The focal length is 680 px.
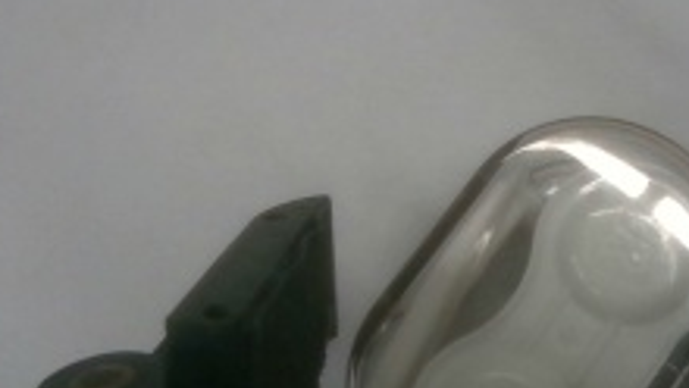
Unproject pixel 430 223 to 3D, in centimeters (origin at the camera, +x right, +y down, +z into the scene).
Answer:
(1.5, 0.5, 11.6)

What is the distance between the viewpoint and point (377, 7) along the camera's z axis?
0.130m

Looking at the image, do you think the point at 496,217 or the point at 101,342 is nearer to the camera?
the point at 496,217

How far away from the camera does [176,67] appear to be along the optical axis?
138 millimetres

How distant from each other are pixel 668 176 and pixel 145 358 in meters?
0.067

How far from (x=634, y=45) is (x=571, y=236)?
0.043 meters

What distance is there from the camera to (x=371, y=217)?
0.120m

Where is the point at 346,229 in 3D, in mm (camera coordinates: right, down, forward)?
(1, 6, 120)

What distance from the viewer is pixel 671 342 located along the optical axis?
8.9 centimetres

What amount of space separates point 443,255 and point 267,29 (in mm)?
59

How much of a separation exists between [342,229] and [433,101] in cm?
2.8

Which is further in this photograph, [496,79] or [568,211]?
[496,79]

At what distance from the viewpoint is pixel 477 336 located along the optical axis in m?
0.095

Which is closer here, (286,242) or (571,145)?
(286,242)

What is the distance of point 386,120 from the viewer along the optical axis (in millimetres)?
124

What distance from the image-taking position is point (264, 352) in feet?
0.226

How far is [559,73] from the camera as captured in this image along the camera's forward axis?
11.7 centimetres

